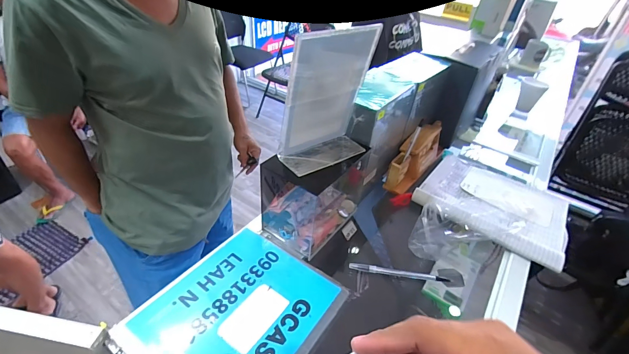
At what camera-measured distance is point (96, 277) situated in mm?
1594

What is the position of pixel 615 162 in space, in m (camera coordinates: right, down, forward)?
(1.563, -0.075, 1.666)

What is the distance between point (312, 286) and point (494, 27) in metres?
0.81

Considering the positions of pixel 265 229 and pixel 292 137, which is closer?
pixel 292 137

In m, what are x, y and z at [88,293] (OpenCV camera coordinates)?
(-1.080, 0.555, 1.532)

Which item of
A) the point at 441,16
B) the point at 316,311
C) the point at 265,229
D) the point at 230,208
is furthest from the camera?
the point at 441,16

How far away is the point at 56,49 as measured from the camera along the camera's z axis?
0.58 metres

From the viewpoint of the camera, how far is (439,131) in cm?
70.1

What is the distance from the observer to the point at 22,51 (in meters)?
0.56

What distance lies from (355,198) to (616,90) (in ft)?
5.65

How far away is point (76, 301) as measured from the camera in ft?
4.91

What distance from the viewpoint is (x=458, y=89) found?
691mm

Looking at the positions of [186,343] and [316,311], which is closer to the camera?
[186,343]

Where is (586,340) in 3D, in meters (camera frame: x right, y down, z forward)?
(1.317, 0.793, 1.553)

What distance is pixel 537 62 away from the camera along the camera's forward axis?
1.25 m

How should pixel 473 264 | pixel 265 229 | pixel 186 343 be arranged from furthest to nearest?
pixel 473 264
pixel 265 229
pixel 186 343

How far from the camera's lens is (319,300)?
44.2cm

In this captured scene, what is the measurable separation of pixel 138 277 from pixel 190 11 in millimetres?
688

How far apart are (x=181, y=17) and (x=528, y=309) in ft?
6.52

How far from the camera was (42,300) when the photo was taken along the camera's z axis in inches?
53.77

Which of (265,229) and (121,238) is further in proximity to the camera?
(121,238)

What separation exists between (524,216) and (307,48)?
1.630ft

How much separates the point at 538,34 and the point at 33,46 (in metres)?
1.73
